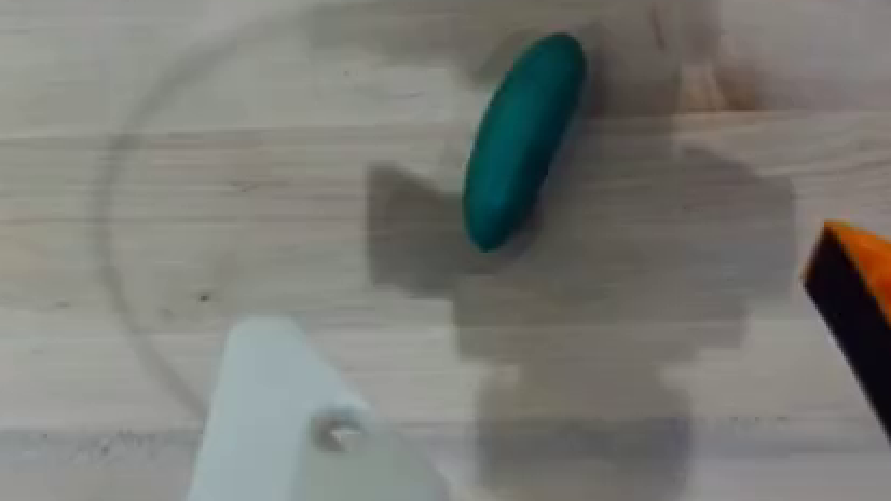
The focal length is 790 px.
- Looking at this picture, how long is the dark green vegetable? Give it in cm. Digits only.
= 9
- Do you know how wide the dark green vegetable is? Give it in cm. Digits only.
= 3
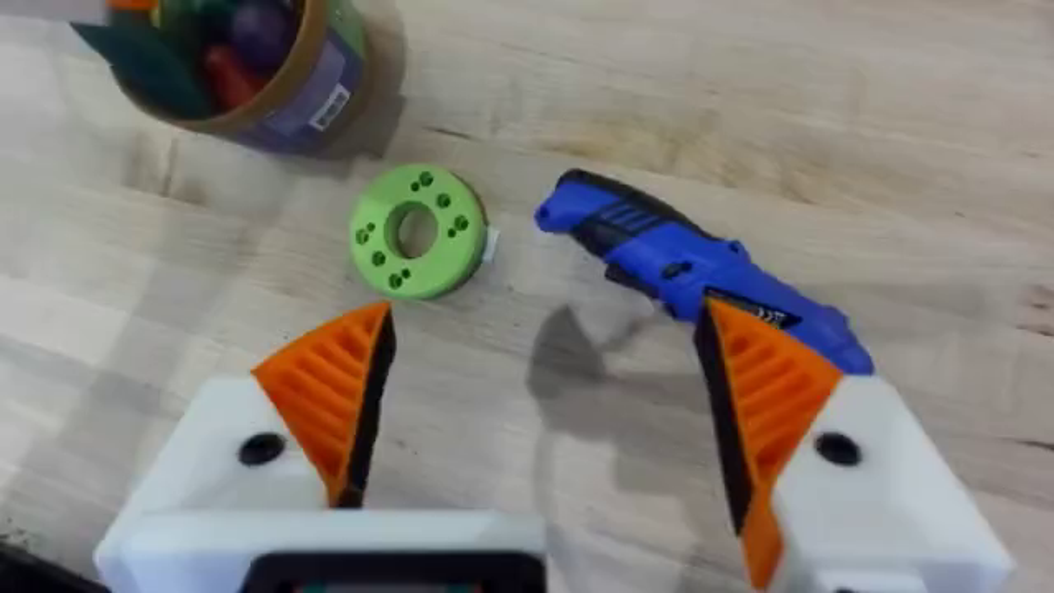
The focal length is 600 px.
- Do you know how wide the green disc is? Give it in cm. Digits only.
= 9
